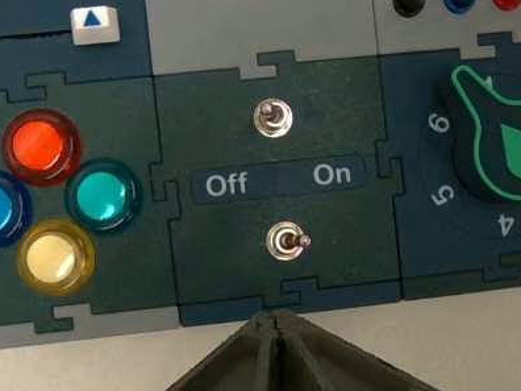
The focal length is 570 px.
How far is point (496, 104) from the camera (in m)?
0.236
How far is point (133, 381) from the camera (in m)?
0.335
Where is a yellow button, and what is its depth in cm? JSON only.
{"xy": [54, 249], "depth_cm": 23.8}
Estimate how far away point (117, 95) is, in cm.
24.5
